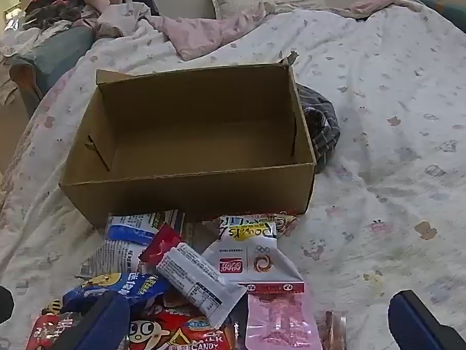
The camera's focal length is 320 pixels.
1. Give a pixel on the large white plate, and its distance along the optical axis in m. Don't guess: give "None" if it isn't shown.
None
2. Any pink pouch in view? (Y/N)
Y.
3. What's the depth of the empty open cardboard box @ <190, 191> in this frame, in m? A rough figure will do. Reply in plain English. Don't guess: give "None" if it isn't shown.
0.33 m from the camera.
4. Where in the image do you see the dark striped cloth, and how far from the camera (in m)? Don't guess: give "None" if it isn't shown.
<323, 125>, 0.43 m
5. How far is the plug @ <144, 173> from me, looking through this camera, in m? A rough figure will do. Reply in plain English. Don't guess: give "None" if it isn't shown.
None
